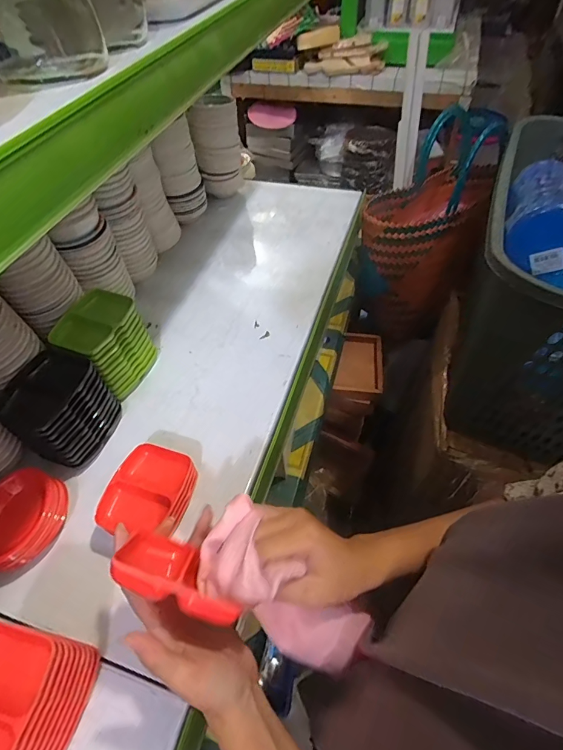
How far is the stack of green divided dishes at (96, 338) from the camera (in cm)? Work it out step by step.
Endpoints: (71, 306), (150, 370)
Actual span ≈ 13.7 cm
Apparent span = √((150 − 71)² + (370 − 306)²) = 102 px
Focal length ≈ 400 px
Distance from the camera = focal length × actual span ÷ apparent span = 400 × 13.7 ÷ 102 = 53.7 cm
